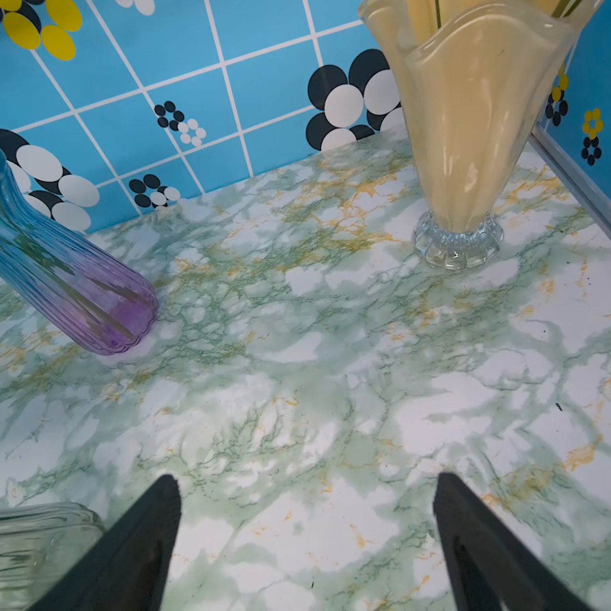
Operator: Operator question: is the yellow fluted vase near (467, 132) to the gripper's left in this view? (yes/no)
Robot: No.
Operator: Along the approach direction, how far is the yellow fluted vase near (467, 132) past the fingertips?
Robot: 205 mm.
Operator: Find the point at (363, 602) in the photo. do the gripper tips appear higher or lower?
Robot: Higher.
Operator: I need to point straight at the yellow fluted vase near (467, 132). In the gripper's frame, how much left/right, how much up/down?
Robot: Right 118 mm, up 78 mm.
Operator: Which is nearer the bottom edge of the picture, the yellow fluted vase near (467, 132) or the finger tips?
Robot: The finger tips.
